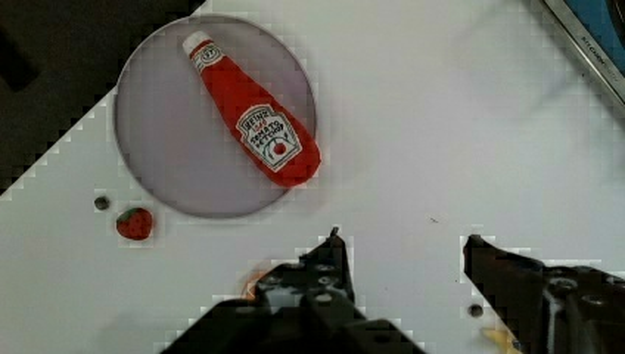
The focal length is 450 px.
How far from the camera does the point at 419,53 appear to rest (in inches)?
22.54

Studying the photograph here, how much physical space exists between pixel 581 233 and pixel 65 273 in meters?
0.635

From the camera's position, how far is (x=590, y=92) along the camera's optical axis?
57.2 centimetres

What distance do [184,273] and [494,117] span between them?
43.2 cm

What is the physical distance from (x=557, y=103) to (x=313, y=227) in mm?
343

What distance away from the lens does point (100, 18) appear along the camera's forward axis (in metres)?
1.275

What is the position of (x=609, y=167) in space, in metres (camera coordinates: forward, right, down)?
(0.568, 0.360, -0.006)

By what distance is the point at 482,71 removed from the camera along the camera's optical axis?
22.64 inches

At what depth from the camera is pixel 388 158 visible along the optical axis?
571mm

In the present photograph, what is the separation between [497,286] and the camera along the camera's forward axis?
0.154 metres

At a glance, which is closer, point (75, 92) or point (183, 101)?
point (183, 101)

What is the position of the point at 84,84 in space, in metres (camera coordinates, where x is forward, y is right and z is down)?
(1.285, -0.661, -0.247)

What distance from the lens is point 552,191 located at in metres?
0.567

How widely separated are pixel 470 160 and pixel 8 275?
583mm

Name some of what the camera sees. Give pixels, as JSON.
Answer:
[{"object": "plate", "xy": [158, 158]}]

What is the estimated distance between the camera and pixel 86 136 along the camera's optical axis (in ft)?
1.781

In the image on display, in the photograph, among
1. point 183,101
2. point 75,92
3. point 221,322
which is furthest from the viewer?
point 75,92
